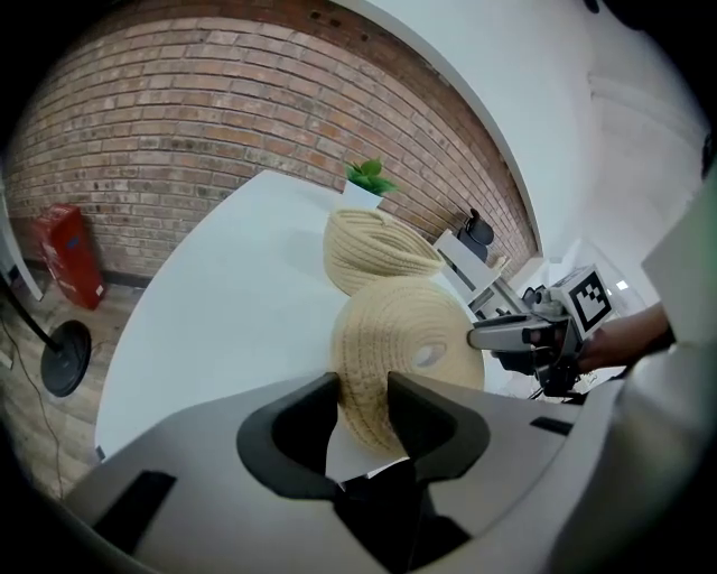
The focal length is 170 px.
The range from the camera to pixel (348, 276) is 216 mm.
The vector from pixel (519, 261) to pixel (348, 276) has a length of 2672 mm.
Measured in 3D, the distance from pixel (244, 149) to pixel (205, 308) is 686 mm.
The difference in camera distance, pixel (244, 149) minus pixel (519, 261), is -1337 mm.
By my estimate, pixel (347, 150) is 577 mm from the camera.
